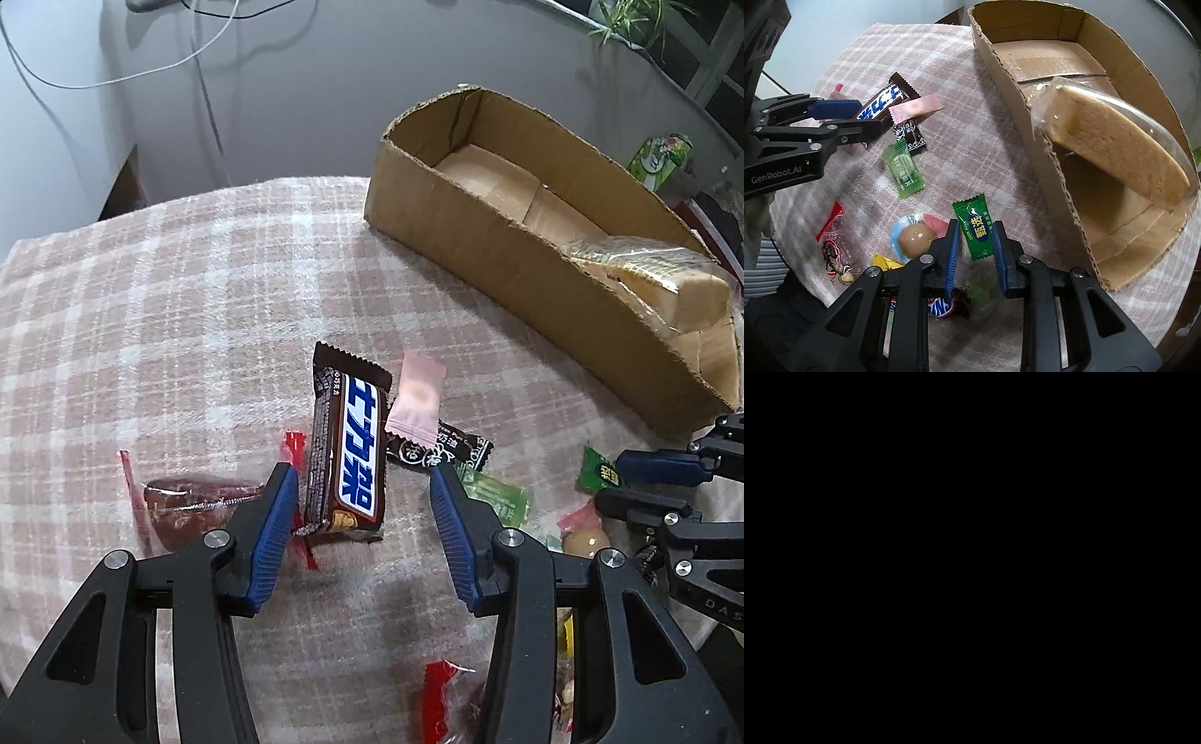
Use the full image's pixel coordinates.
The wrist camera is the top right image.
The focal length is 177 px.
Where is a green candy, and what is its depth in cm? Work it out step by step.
Pixel: (977, 229)
Endpoints: (967, 199), (986, 256)
Span in pixels = √((986 - 967)² + (256 - 199)²) = 60 px
True span ≈ 4.6 cm
Depth = focal length × true span / span in pixels = 177 × 4.6 / 60 = 13.6 cm
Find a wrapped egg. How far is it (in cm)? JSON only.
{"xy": [915, 236], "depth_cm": 11.9}
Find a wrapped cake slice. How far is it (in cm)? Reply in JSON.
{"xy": [1113, 143], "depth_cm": 6.2}
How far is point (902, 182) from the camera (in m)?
0.138
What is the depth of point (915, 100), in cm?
14.7
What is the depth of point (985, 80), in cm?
15.8
